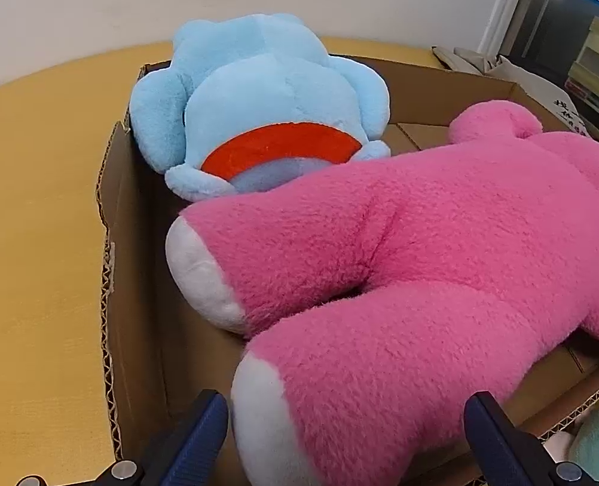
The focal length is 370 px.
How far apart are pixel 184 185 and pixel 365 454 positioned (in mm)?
167

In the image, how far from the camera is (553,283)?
0.477ft

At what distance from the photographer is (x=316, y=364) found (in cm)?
11.3

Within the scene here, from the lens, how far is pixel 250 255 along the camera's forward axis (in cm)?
15.9

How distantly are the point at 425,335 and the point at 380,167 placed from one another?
90 millimetres

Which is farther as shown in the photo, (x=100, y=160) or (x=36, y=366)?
(x=100, y=160)

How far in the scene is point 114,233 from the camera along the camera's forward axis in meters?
0.153

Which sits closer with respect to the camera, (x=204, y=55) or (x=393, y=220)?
(x=393, y=220)

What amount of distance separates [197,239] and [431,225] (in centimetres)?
10.3

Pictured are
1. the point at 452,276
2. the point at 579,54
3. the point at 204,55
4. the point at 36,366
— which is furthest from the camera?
the point at 579,54

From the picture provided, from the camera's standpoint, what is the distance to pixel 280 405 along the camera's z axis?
107 mm

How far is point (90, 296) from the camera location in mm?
219

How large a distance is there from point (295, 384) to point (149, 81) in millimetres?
210

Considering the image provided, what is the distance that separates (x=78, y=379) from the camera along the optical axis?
0.178m

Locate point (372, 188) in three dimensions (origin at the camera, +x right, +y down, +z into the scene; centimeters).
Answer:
(3.3, -2.6, 16.8)

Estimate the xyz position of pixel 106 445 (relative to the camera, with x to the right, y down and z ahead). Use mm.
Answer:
(-107, 101, 155)

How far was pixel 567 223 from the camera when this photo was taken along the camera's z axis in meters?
0.155

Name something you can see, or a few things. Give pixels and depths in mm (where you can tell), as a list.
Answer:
- open cardboard box (124, 265): 159 mm
- light blue plush (262, 98)
- big pink plush bear (411, 254): 156 mm
